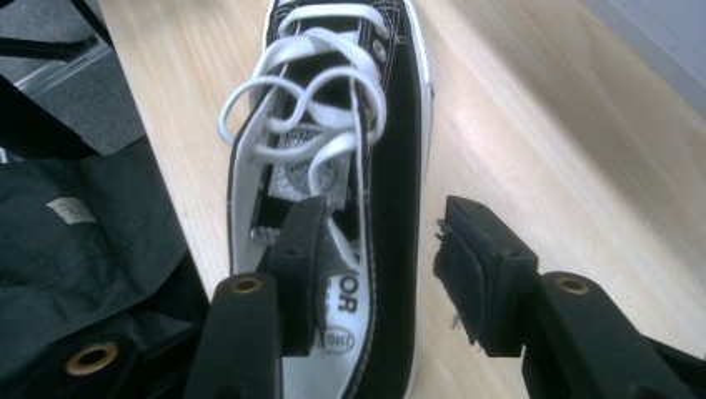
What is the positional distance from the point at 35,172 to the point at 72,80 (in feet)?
3.372

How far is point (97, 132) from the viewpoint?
3.412 ft

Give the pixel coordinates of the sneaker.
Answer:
[333,167]

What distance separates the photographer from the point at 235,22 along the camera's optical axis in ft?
0.795

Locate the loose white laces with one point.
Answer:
(302, 100)

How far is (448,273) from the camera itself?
0.094 m

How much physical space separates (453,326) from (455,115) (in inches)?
4.25

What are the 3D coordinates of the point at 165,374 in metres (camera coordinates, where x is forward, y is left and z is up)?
(0.061, 0.032, -0.030)

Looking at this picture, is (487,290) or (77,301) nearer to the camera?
(487,290)

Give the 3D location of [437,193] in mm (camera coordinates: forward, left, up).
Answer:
(185, -43, 3)

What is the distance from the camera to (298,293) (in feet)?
0.235

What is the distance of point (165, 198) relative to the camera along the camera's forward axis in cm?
32.1

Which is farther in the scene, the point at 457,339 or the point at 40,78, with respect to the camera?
the point at 40,78

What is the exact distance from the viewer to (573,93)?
0.185 m

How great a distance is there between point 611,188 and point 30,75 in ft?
5.016

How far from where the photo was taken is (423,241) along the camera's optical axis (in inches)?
7.05

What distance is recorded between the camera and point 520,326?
0.244ft

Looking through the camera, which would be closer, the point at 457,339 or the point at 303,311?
the point at 303,311

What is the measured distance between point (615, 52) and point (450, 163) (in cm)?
10.4
